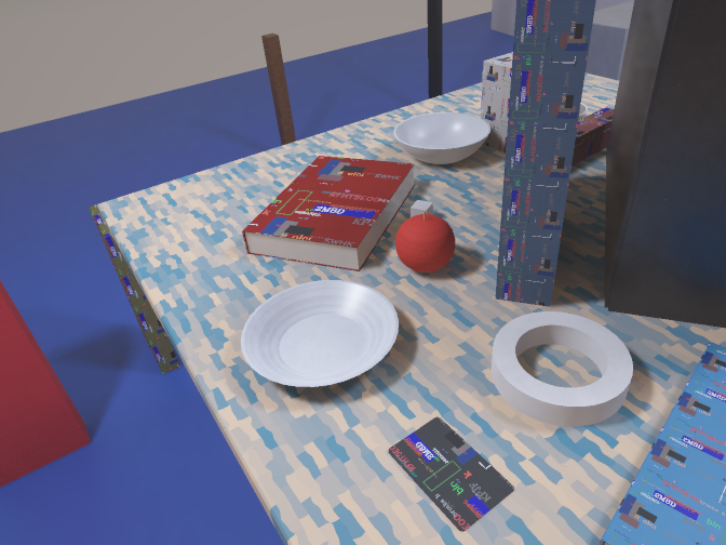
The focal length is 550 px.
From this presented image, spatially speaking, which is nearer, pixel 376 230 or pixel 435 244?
pixel 435 244

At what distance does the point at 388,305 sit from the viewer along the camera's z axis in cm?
54.4

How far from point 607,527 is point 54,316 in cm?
226.2

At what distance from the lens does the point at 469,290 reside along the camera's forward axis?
1.934 ft

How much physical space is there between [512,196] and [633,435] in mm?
223

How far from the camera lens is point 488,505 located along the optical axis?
0.389 metres

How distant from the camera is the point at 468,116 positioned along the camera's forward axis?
2.917 feet

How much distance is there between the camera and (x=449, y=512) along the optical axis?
0.388 metres

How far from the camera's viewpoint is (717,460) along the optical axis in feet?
1.259

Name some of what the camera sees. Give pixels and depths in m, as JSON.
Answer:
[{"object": "card", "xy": [451, 473], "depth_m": 0.412}, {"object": "bowl", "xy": [442, 136], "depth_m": 0.907}, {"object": "plate", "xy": [319, 333], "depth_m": 0.548}, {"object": "book", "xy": [332, 212], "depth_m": 0.684}]

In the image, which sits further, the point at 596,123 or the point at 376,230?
the point at 596,123

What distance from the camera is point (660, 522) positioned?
352mm

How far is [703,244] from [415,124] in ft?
1.731

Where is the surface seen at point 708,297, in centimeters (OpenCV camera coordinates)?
(31.9, 2.3, 49.9)

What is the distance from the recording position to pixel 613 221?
0.582 meters

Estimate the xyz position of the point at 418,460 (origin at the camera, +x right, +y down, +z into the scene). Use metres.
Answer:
(0.044, 0.145, 0.424)

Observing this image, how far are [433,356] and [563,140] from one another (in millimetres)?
223

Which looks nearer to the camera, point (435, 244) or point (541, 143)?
point (541, 143)
